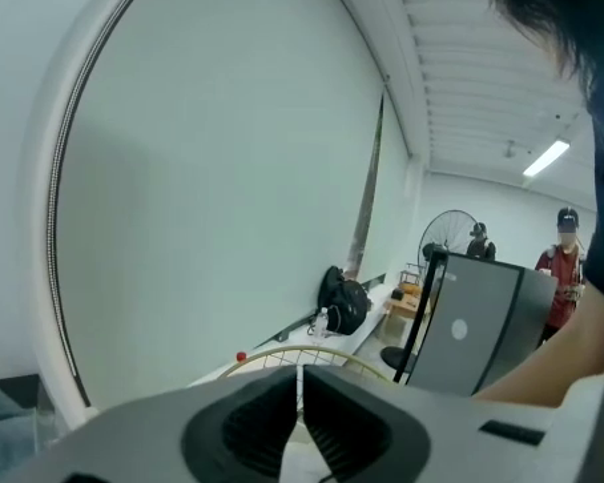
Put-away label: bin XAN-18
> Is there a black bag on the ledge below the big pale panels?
Yes, there is.
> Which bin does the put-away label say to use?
The label says bin XAN-18.
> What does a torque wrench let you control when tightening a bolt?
The tightening torque
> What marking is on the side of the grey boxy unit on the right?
It has a pale round spot on its side.
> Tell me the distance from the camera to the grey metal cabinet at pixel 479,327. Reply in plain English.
I'd estimate 0.53 metres.
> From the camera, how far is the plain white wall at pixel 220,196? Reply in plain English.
Looks like 0.55 metres.
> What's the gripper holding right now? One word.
Nothing
